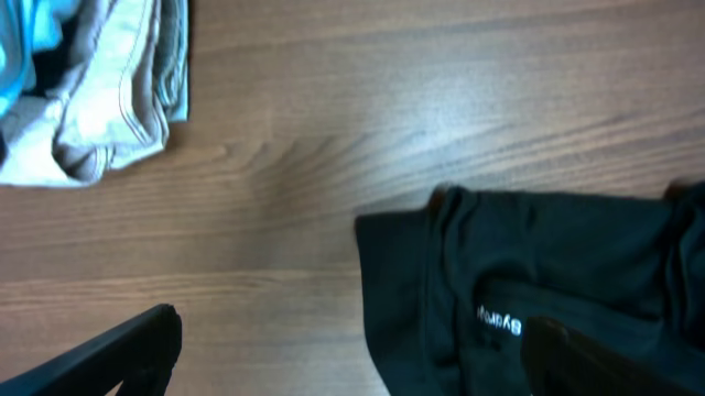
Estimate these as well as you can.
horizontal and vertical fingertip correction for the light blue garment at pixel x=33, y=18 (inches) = left by 7.0, up by 3.0
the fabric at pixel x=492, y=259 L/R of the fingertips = right
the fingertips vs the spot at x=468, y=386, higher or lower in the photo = higher
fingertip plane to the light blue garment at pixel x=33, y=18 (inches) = 5.9
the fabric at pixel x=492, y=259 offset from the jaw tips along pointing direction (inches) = 6.8
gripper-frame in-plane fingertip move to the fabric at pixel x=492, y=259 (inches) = right by 4.5, down by 4.0
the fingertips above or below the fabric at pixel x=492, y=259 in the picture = below
